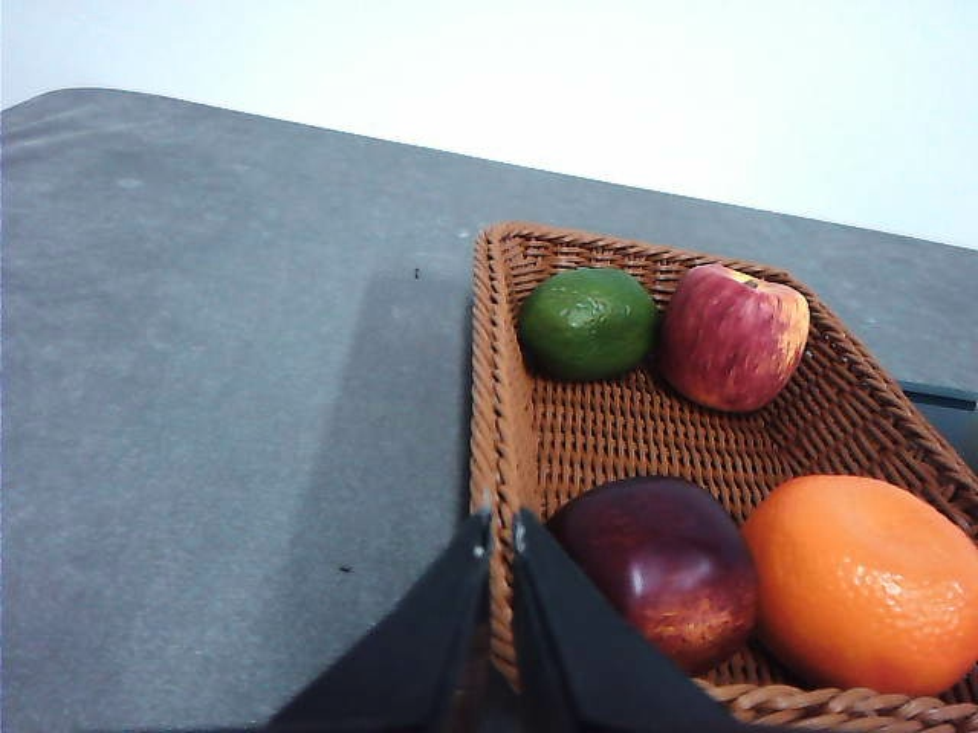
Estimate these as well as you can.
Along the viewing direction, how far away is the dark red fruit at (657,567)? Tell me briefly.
The dark red fruit at (657,567) lies at roughly 0.194 m from the camera.
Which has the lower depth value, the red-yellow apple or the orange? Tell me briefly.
Between the red-yellow apple and the orange, the lens is nearest to the orange.
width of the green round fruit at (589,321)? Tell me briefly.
Side to side, the width of the green round fruit at (589,321) is about 0.073 m.
